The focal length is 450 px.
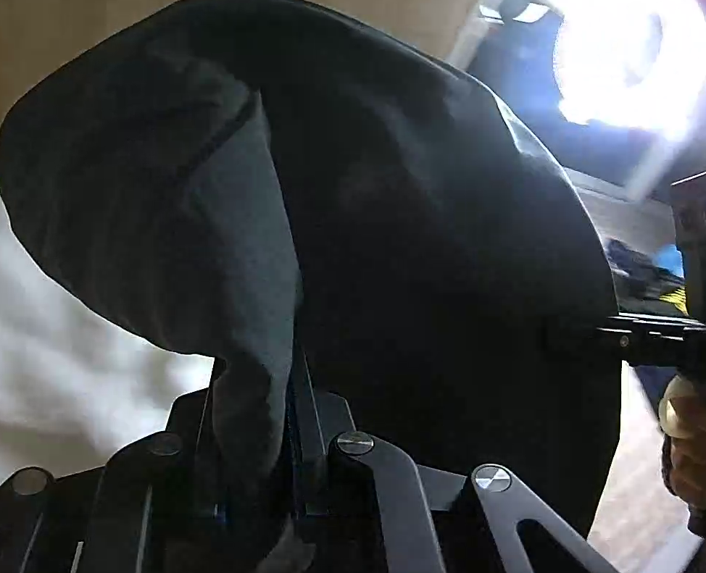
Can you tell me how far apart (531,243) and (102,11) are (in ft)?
1.362

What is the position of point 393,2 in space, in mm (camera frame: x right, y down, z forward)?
(60, -316, 430)

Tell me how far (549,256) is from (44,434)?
1.001ft

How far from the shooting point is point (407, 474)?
0.233 feet

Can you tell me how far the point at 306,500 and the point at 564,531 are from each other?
0.146 feet

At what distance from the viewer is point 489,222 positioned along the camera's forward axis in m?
0.183

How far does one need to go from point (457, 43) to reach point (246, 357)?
0.555 meters

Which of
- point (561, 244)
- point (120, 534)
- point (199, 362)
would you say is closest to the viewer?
point (120, 534)

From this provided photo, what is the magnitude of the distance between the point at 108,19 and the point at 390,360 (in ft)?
1.318

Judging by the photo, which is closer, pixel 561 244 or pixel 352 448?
pixel 352 448

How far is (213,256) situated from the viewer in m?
0.082

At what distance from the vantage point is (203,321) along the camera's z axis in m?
0.083

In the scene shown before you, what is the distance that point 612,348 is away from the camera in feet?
0.716

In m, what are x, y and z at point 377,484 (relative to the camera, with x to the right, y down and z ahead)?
(0.005, 0.032, 0.068)

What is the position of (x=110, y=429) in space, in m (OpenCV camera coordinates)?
(-0.145, 0.093, 0.236)

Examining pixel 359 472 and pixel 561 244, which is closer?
pixel 359 472

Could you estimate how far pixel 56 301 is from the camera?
26.0 cm

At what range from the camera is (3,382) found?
0.215 meters

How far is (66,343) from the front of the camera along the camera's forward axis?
24.9cm

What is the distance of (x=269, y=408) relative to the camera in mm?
82

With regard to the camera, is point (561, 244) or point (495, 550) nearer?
point (495, 550)

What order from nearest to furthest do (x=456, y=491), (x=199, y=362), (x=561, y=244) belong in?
(x=456, y=491) → (x=561, y=244) → (x=199, y=362)

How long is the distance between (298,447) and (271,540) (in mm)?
26
